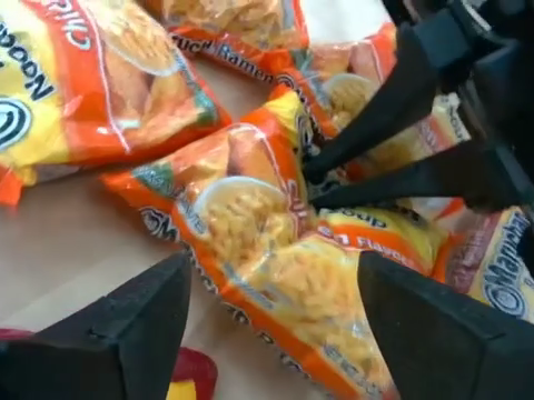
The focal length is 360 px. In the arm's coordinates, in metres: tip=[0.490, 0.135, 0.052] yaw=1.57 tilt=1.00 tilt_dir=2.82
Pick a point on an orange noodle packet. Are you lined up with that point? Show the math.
Orange noodle packet: pixel (263, 240)
Going straight down, the gripper lands at: (234, 296)
Error right in the image ≈ 0.008 m
Error up in the image ≈ 0.020 m
Image right, in the arm's axes = (cos(yaw), sin(yaw)) = (cos(1.57), sin(1.57)) = (0.001, 1.000)
Image up, in the arm's axes = (-sin(yaw), cos(yaw)) = (-1.000, 0.001)
Move = error right × image right + error up × image up = 0.008 × (0.001, 1.000) + 0.020 × (-1.000, 0.001) = (-0.020, 0.008) m
Goal = tip + move = (0.490, 0.135) + (-0.020, 0.008) = (0.470, 0.143) m
Length of the move = √((-0.020)² + 0.008²) = 0.022 m
Lined up (within 0.02 m)? 0.022 ≥ 0.02, so no
